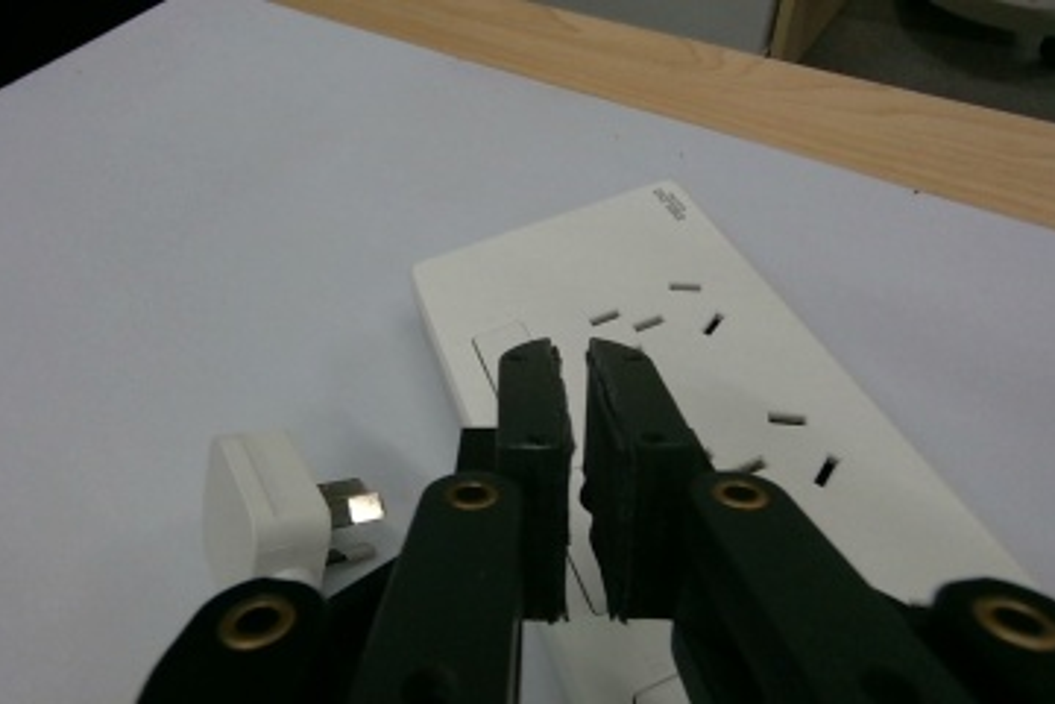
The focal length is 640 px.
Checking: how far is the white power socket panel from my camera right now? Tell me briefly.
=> 17.2 cm from the camera.
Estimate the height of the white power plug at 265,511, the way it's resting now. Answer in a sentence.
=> It's 3.8 cm tall.
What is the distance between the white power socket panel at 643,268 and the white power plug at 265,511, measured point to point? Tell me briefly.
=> Somewhere around 11.0 cm.
